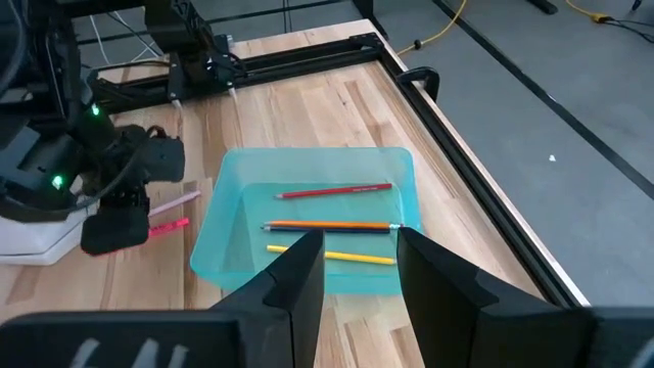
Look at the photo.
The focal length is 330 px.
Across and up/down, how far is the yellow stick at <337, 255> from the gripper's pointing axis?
left by 0.3 inches, down by 7.0 inches
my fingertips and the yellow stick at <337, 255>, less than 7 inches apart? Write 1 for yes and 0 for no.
0
